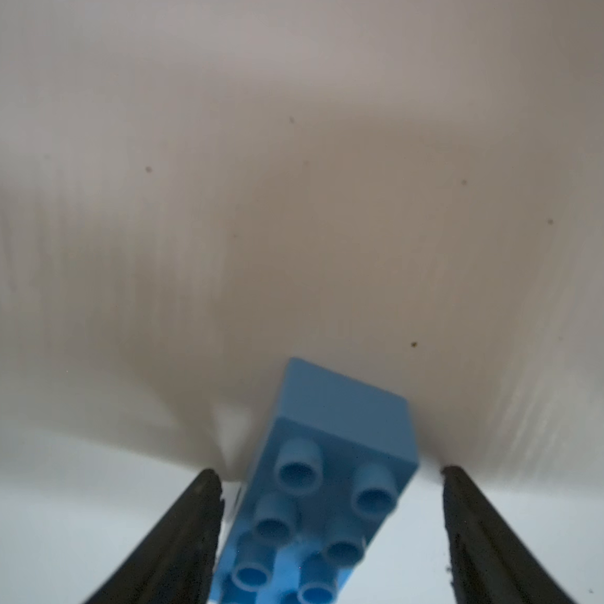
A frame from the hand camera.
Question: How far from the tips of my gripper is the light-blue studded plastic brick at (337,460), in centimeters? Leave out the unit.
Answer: 2.8

